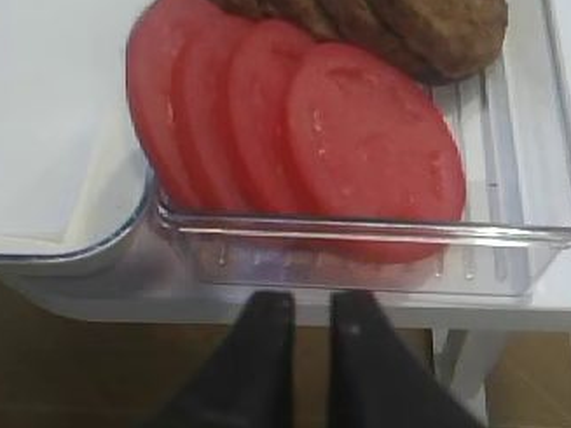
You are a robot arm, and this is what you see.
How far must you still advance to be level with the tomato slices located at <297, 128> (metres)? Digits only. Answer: 0.156
